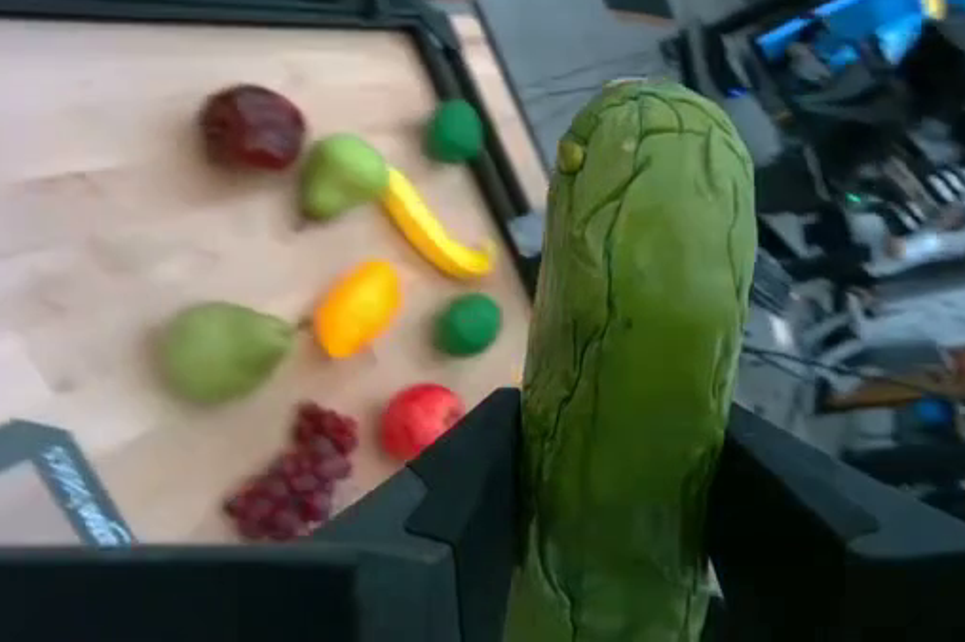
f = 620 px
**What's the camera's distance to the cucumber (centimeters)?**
7.7 centimeters

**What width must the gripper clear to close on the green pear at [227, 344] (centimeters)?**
7.7 centimeters

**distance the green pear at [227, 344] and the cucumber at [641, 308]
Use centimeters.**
41.9 centimeters

